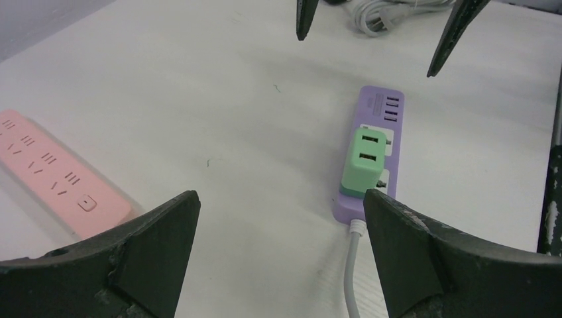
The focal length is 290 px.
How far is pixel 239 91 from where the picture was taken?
37.3cm

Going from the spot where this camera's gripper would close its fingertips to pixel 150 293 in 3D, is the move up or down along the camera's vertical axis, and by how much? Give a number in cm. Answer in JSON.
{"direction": "down", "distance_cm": 2.6}

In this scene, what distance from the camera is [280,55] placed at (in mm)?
414

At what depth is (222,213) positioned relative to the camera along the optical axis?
0.898ft

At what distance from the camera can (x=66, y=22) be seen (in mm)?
485

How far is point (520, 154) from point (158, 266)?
360 mm

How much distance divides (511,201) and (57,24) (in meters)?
0.69

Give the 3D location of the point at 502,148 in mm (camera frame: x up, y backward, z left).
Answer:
(12, -307, -235)

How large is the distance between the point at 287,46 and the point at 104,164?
289 mm

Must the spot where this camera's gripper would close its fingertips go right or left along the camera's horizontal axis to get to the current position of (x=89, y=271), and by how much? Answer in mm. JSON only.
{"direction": "left", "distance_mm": 43}

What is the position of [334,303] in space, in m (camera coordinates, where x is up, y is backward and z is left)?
(-0.114, -0.226, -0.039)

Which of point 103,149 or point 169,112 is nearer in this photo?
point 103,149

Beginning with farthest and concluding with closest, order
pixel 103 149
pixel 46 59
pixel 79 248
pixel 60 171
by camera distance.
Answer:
pixel 46 59, pixel 103 149, pixel 60 171, pixel 79 248

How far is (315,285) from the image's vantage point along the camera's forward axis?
0.770ft

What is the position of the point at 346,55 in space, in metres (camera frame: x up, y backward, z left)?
(0.150, -0.409, -0.088)

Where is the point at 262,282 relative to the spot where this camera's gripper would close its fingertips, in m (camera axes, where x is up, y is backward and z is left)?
(-0.083, -0.088, 0.017)

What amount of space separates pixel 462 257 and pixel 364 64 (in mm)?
369

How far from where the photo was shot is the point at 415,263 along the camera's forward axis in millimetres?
91

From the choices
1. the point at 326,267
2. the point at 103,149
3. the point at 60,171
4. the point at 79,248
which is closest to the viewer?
the point at 79,248

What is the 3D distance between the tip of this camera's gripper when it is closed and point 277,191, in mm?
137

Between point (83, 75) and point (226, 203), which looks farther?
point (83, 75)

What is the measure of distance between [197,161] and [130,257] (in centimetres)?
23.5

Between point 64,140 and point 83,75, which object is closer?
point 64,140

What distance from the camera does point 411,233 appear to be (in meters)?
0.10

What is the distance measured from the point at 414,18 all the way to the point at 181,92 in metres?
0.38

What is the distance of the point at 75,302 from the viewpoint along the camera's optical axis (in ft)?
0.20

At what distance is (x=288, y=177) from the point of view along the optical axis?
0.29 meters
